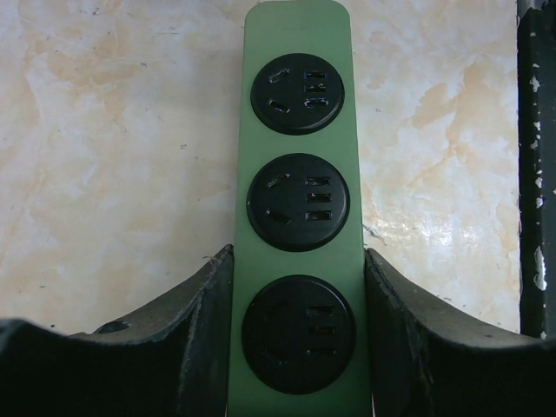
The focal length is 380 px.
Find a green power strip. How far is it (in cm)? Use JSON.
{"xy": [303, 26], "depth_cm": 15.8}
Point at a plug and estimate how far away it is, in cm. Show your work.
Pixel: (298, 84)
Edge pixels: (250, 93), (343, 93)
Size in pixels = 343 − 250 = 93 px
Physical size ≈ 3.6 cm
Depth = focal length × physical size ÷ size in pixels = 380 × 3.6 ÷ 93 = 14.7 cm
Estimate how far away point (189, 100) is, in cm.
18.0
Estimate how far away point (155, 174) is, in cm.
16.8
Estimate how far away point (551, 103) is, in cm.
18.5
